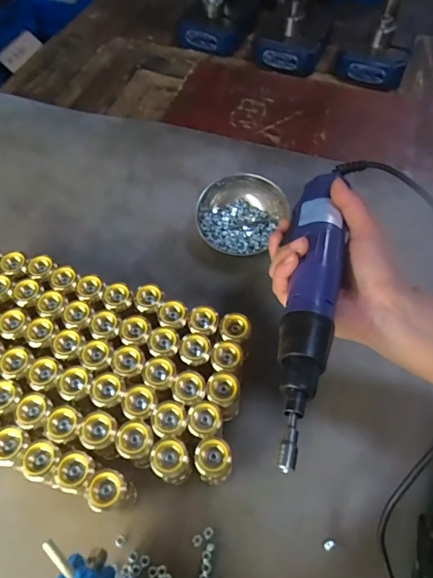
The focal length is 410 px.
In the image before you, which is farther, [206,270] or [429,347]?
[206,270]

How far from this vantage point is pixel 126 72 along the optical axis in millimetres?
815

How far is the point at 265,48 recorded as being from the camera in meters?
0.744

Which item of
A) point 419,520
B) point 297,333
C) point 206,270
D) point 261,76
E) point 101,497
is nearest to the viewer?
point 297,333

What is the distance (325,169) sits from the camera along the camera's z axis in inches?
24.38

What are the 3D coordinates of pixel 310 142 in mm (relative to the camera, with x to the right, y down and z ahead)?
(153, -240, 674)

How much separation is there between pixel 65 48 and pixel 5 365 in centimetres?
71.1

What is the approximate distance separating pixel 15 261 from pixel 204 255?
0.222 m

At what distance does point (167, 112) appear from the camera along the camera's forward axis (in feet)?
2.351

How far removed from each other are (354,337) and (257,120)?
47.2cm

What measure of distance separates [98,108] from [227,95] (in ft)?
0.749

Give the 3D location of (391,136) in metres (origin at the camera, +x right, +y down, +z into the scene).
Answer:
(0.278, -0.242, 0.655)

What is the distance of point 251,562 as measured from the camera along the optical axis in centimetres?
35.8

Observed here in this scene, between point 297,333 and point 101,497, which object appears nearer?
point 297,333

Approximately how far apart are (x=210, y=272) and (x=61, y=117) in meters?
0.384

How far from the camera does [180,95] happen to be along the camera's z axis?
72.2 centimetres

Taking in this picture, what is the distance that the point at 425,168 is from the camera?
63.8cm

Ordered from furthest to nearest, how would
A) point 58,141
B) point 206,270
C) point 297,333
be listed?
point 58,141, point 206,270, point 297,333

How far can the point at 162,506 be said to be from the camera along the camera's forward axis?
38.4 cm

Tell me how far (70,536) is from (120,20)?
0.928 metres

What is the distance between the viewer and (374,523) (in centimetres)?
36.6

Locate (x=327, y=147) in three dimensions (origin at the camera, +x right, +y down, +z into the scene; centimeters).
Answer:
(17.3, -22.1, 64.6)

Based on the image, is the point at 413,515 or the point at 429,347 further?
the point at 413,515
